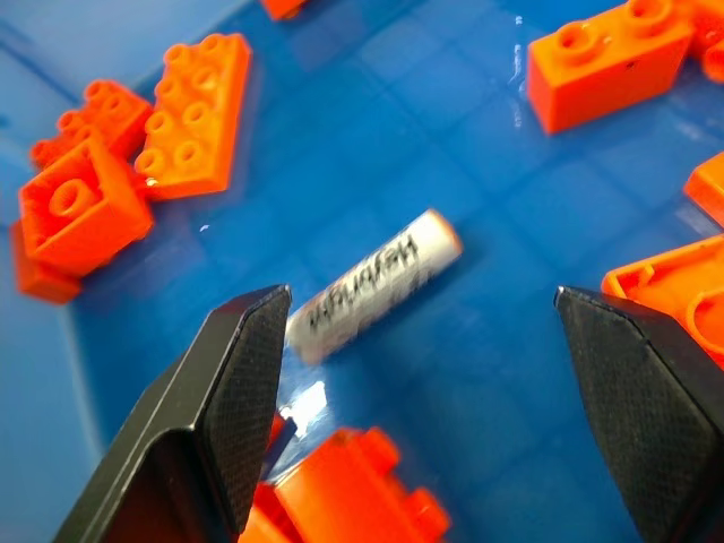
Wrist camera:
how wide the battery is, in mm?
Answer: A gripper closing on the battery needs an opening of about 14 mm.
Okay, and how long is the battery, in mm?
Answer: At full length, the battery measures close to 50 mm.
